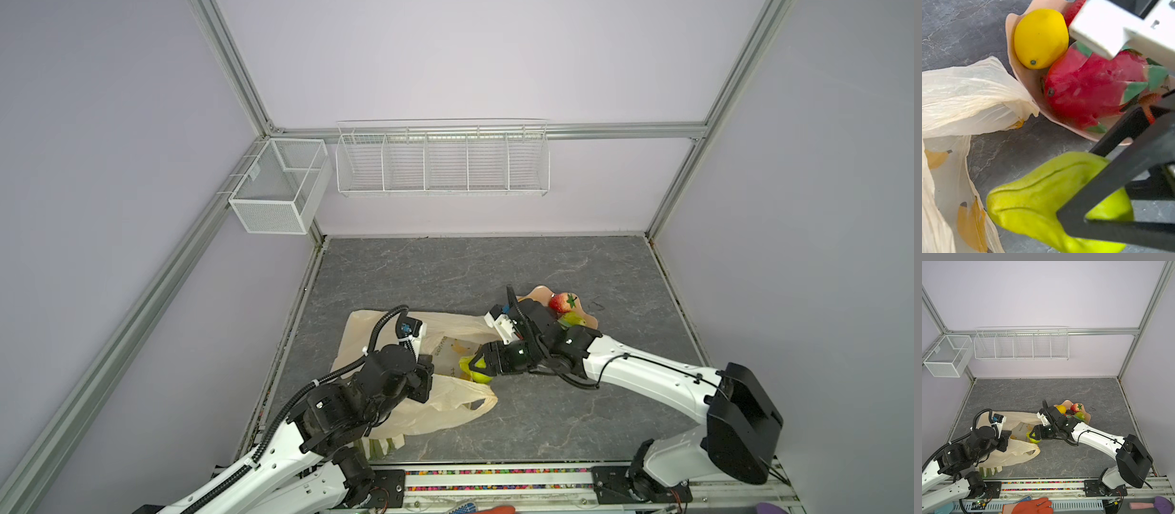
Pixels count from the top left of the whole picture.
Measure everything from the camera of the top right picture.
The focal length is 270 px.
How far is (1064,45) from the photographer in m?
0.385

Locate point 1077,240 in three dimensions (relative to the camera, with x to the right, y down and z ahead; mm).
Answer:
(16, 68, 187)

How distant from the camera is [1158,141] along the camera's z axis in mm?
159

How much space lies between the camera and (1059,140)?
40.9 centimetres

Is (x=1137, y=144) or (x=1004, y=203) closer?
(x=1137, y=144)

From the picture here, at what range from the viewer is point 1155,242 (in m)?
0.169

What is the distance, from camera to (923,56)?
0.372 m

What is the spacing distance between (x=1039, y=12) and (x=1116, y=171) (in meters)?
0.273

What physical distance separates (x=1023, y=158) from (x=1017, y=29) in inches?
6.33

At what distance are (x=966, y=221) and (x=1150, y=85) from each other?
0.891 feet

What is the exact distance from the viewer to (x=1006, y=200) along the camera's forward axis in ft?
0.647

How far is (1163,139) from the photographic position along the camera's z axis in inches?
6.21

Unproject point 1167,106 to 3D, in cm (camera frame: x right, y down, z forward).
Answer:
(6.0, -0.9, 18.4)

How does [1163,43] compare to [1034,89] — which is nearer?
[1163,43]

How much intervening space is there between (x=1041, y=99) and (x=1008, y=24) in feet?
0.341

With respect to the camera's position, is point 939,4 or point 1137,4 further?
point 939,4

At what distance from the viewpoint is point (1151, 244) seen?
0.556 ft
